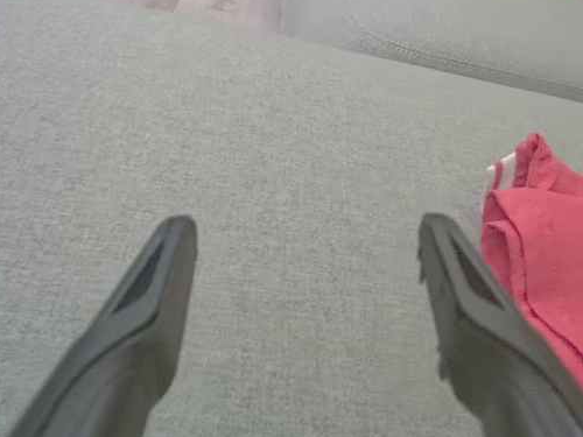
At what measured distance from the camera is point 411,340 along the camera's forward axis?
0.213 meters

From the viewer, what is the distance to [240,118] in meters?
0.302

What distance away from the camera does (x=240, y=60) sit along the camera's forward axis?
0.368m

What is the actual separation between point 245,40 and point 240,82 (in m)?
0.082

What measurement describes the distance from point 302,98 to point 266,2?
1.400 m

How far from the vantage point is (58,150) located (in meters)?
0.250

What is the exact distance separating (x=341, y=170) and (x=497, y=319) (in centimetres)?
20.4

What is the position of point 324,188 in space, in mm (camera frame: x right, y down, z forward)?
(16, -15, 269)

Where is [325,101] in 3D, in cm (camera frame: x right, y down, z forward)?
(2.1, -7.1, 34.1)

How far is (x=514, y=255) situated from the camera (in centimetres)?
22.6

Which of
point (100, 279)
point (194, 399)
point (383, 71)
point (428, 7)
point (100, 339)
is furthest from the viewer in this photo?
point (428, 7)

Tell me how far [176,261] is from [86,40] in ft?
0.987

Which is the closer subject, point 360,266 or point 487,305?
point 487,305

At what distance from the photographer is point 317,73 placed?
37.6cm

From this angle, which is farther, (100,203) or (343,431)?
(100,203)

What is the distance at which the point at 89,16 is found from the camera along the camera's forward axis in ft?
1.253

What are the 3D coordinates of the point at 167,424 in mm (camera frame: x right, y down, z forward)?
(-37, 61, 172)

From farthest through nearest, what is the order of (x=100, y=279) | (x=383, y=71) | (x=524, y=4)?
(x=524, y=4), (x=383, y=71), (x=100, y=279)

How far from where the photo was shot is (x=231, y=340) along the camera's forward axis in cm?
19.7

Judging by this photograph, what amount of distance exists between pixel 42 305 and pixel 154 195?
6.8 cm

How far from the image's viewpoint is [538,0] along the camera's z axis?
785 mm

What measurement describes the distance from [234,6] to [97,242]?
1442 millimetres

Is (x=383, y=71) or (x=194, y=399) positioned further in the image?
(x=383, y=71)
